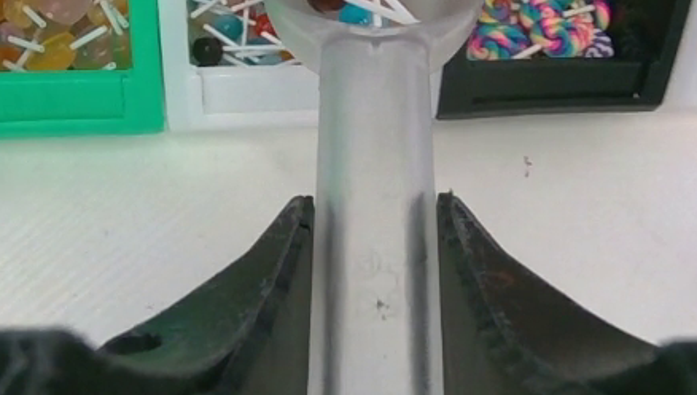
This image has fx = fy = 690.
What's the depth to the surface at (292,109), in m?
Roughly 0.301 metres.
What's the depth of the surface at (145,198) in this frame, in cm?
Roughly 31.4 centimetres.
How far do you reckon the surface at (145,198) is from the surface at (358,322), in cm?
Roughly 21.3 centimetres.
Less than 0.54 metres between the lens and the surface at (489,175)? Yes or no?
Yes.
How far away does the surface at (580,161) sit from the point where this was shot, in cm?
Roughly 35.3 centimetres.
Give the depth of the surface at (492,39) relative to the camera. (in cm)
Roughly 33.3 centimetres.
